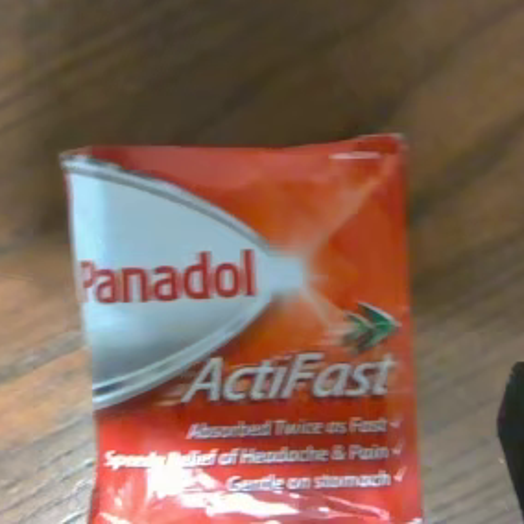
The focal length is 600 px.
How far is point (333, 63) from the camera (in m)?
0.153
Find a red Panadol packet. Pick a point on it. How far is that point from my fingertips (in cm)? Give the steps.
Where the fingertips would meet: pixel (203, 409), depth: about 9.5 cm
Red Panadol packet: pixel (240, 240), depth: about 11.6 cm
Ahead = object depth - fingertip depth = 11.6 - 9.5 = 2.1 cm
Right of the fingertips: about 0.7 cm
Down from the fingertips: about -2.5 cm
Distance = sqrt(ahead^2 + right^2 + down^2) = sqrt(2.1^2 + 0.7^2 + (-2.5)^2) = 3.3 cm
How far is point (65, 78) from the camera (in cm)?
15.9
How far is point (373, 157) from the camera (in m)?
0.117
